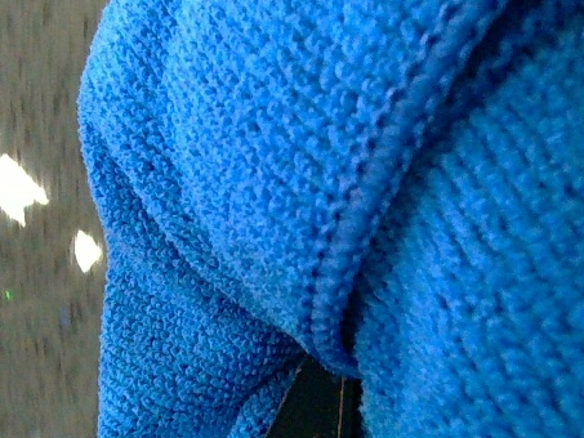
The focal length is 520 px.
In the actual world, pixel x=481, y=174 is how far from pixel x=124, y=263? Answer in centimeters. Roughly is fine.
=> 7 cm.
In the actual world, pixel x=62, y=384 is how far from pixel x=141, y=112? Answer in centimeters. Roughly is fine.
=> 11 cm.
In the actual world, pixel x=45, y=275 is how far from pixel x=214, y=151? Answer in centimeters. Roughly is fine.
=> 11 cm.
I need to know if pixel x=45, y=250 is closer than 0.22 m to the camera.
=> Yep.
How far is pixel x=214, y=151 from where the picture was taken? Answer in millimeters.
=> 63 mm.
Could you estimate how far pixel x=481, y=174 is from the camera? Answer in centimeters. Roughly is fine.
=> 5 cm.
